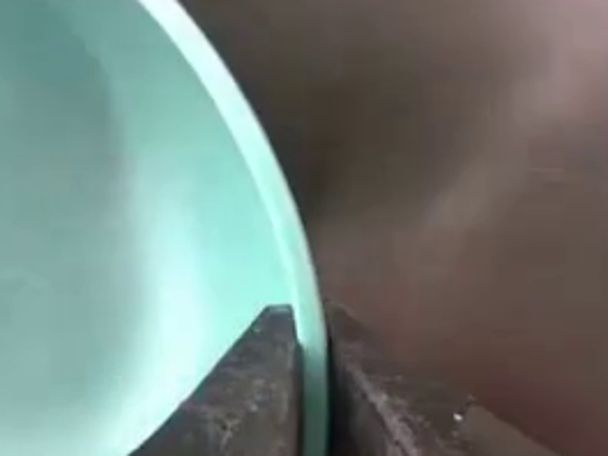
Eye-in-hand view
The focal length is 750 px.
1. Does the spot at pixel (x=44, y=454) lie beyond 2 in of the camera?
Yes.
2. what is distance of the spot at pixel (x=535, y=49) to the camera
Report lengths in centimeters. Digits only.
17.6
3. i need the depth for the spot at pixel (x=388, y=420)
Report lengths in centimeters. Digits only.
7.2
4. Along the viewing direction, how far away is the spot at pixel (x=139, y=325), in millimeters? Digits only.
133
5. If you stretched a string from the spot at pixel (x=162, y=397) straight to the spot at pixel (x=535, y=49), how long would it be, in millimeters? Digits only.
115
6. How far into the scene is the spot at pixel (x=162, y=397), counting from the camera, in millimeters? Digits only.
132
